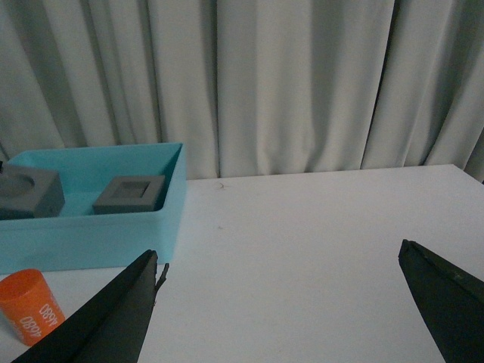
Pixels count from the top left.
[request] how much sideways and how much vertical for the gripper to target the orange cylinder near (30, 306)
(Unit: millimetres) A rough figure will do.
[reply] left: 237 millimetres, down: 205 millimetres
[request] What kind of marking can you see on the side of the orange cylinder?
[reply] It has small pale markings on its side.
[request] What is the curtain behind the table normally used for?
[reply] It is normally used to block light or a view.
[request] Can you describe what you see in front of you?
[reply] I see a white table with a blue-green open box holding grey block-like objects and an orange cylinder on the left, a pale curtain behind, and my dark gripper fingers at the bottom.
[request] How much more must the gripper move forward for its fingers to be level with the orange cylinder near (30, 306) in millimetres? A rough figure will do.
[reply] about 136 millimetres
